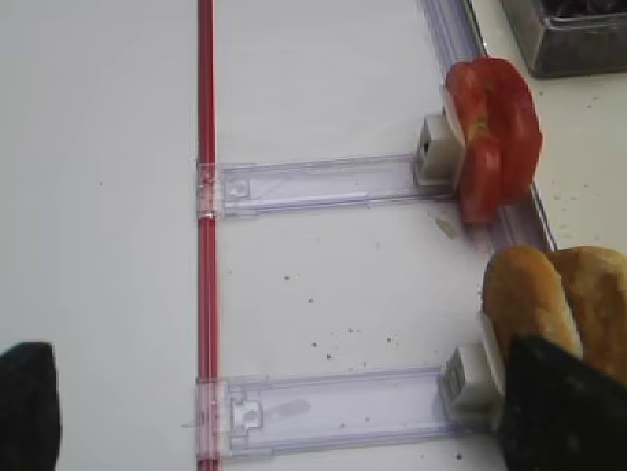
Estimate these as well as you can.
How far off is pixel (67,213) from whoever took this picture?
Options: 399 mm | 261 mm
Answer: 399 mm
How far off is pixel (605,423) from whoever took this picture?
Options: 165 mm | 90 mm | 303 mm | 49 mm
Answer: 90 mm
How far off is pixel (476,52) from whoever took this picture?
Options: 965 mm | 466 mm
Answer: 466 mm
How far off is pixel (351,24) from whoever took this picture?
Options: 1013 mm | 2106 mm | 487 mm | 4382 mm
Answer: 487 mm
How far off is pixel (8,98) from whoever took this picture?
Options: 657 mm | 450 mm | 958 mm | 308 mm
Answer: 450 mm
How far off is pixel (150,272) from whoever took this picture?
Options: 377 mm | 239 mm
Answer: 377 mm
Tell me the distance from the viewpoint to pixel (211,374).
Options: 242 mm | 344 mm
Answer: 344 mm
